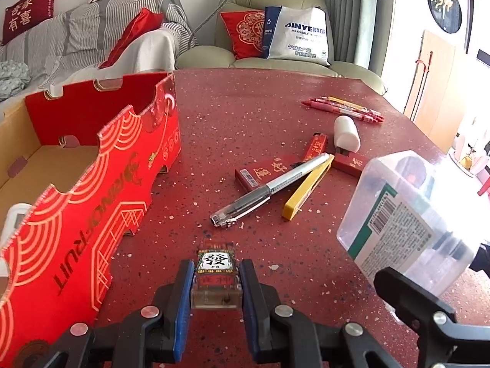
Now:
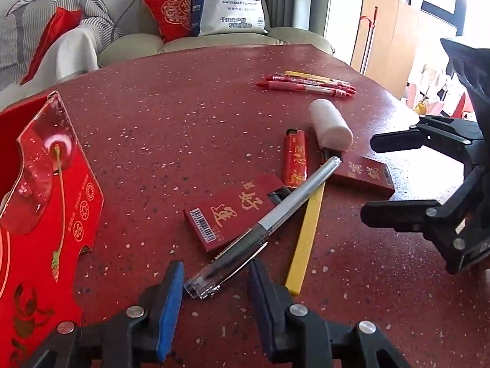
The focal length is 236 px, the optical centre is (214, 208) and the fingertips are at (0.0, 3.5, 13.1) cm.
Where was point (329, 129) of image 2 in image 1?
[342, 134]
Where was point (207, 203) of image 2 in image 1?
[250, 164]
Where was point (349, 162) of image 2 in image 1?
[353, 157]
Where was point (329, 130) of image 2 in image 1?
[342, 135]
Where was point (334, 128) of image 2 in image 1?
[345, 134]
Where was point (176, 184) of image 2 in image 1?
[231, 149]
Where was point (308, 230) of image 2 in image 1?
[309, 183]
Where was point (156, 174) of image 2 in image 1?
[218, 142]
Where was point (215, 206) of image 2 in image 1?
[256, 168]
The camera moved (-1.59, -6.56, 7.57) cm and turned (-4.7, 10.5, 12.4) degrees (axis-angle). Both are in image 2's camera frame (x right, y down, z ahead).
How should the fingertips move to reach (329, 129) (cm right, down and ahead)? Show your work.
Same point in image 1: (342, 134)
Lens distortion: too large to triangulate
Estimated depth ~ 17.1 cm
Right of the camera ~ 9.5 cm
Down from the camera ~ -6.6 cm
Offset = (right, down, depth) - fingertips = (9.5, -6.6, 17.1) - (0.0, 3.5, 13.1) = (9.5, -10.1, 4.0) cm
Would the fingertips close on that exact spot? no
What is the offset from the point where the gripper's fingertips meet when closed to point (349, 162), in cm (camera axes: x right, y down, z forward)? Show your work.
Same point in image 1: (353, 157)
Lens distortion: too large to triangulate
Estimated depth ~ 17.1 cm
Right of the camera ~ 11.2 cm
Down from the camera ~ -3.8 cm
Offset = (right, down, depth) - fingertips = (11.2, -3.8, 17.1) - (0.0, 3.5, 13.1) = (11.2, -7.3, 4.0) cm
Would the fingertips close on that exact spot? no
